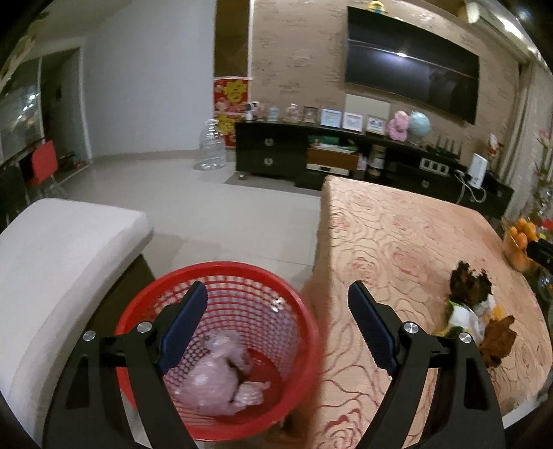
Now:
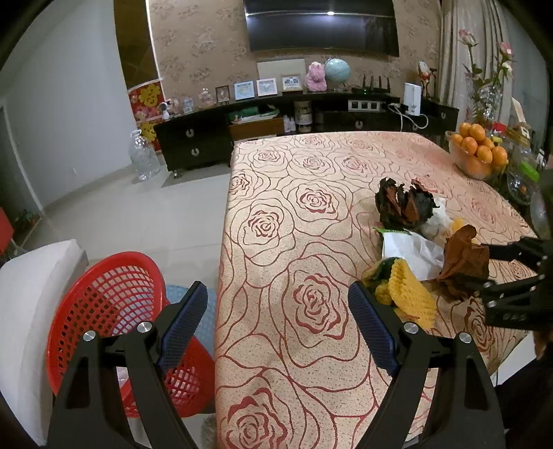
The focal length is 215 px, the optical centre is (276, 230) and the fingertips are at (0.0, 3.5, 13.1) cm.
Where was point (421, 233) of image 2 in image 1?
[473, 310]
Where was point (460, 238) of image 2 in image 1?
[504, 324]
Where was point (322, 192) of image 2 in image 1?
[409, 255]
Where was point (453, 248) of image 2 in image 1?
[497, 329]
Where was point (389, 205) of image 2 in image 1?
[460, 284]
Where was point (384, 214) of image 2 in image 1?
[454, 290]
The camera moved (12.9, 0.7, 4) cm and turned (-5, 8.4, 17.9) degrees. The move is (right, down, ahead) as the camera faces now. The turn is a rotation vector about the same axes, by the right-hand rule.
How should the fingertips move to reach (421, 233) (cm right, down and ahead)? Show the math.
In image 1: (473, 310)
Lens distortion: too large to triangulate
Estimated depth ≈ 25.0 cm
Right of the camera ≈ 20.1 cm
Down from the camera ≈ 0.4 cm
Offset = (right, down, depth) − fingertips = (20.1, 0.4, 25.0) − (0.0, 3.5, 13.1) = (20.1, -3.1, 11.9) cm
Between the fingers? no
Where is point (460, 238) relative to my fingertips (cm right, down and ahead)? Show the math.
In image 1: (504, 324)
Lens distortion: too large to triangulate
Estimated depth ≈ 15.3 cm
Right of the camera ≈ 18.1 cm
Down from the camera ≈ 0.8 cm
Offset = (right, down, depth) − fingertips = (18.1, 0.8, 15.3) − (0.0, 3.5, 13.1) = (18.1, -2.7, 2.2) cm
Between the fingers? no
